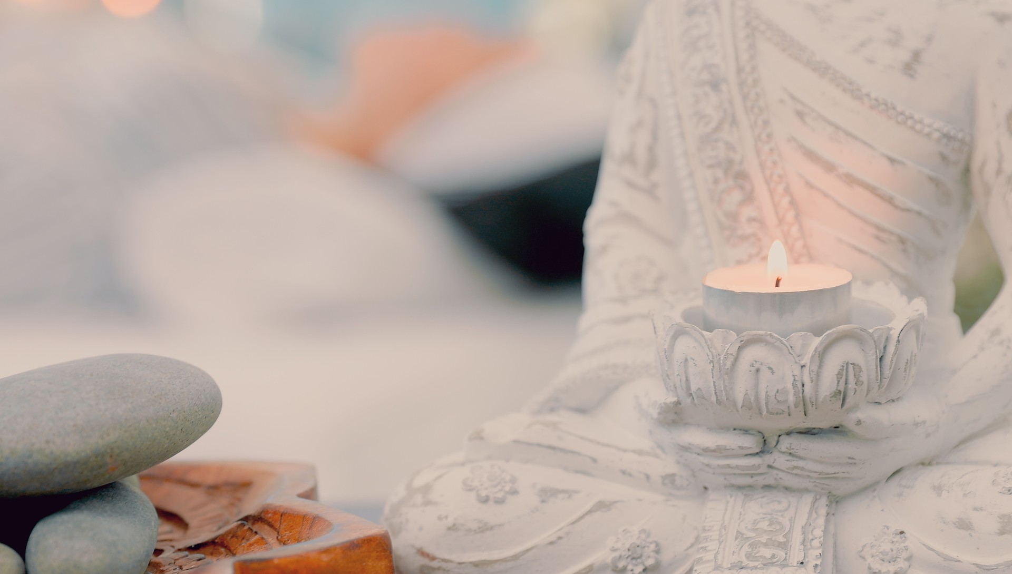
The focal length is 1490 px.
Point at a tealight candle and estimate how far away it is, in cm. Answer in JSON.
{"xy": [776, 297], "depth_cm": 38.5}
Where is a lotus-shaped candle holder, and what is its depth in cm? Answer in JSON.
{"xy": [787, 365], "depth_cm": 38.0}
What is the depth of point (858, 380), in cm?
38.3
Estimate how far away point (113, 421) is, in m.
0.382
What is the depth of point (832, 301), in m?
0.387
